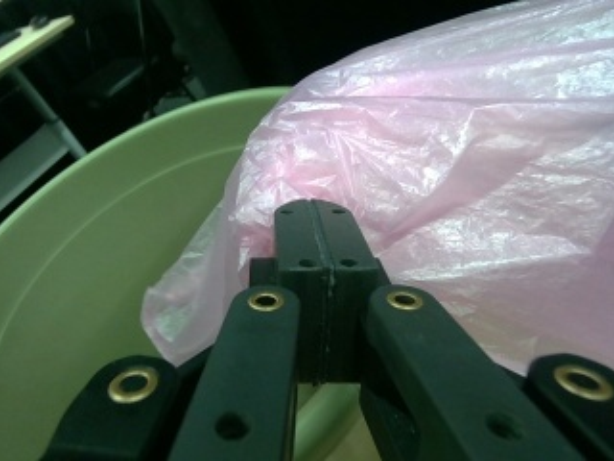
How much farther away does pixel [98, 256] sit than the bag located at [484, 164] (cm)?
12.7
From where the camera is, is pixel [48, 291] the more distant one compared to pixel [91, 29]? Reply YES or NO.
NO
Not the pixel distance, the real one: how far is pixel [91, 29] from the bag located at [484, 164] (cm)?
222.7
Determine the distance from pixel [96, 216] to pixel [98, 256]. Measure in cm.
2.5
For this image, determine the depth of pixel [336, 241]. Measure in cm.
9.2
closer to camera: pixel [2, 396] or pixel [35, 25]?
pixel [2, 396]
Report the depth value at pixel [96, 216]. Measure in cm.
24.2
